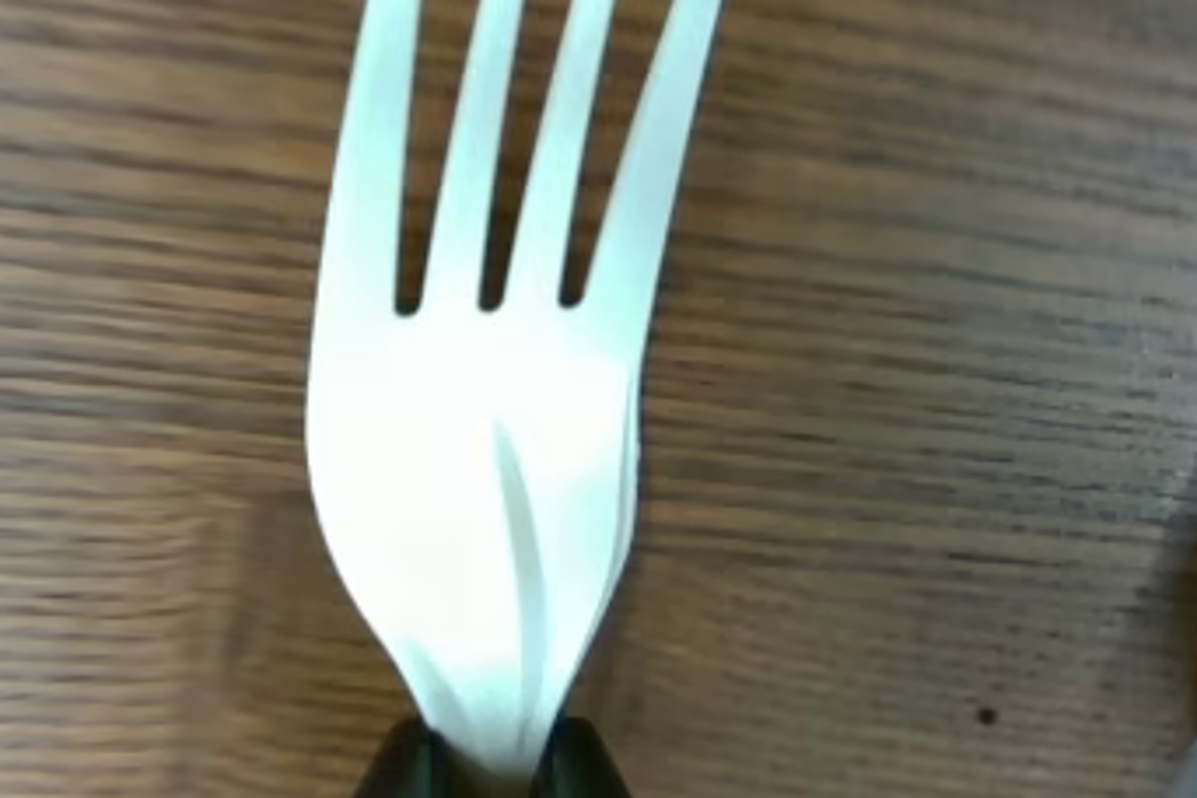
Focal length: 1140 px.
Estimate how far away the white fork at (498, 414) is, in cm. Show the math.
Physical size ≈ 2.7 cm
Opposite edges: (309, 380), (636, 440)
Size in the image = √((636 - 309)² + (440 - 380)²) = 332 px
Distance = focal length · physical size / size in the image = 1140 · 2.7 / 332 = 9.3 cm
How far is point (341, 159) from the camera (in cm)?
8.7
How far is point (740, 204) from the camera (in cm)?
9.2
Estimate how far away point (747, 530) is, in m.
0.100
